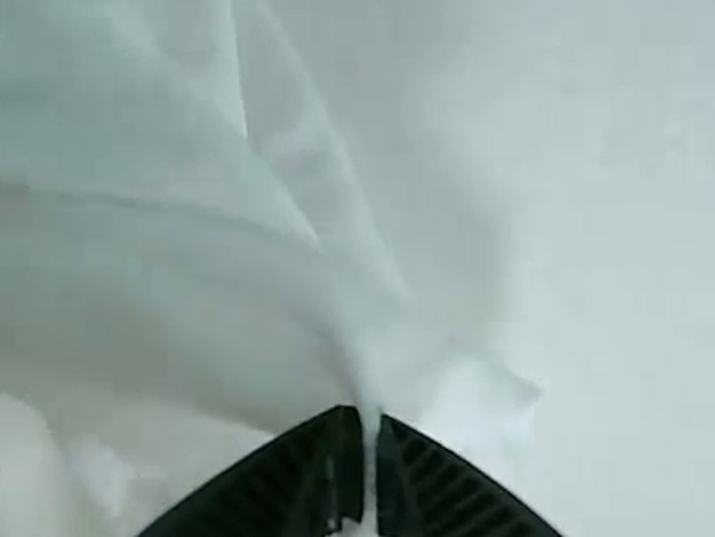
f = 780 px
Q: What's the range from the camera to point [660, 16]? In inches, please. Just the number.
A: 6.7
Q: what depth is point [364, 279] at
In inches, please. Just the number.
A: 6.6
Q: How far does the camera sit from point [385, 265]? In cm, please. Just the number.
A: 17.9
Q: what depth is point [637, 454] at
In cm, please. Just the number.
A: 19.4
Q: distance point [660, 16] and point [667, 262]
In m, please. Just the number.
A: 0.055
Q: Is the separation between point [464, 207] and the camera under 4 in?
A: No
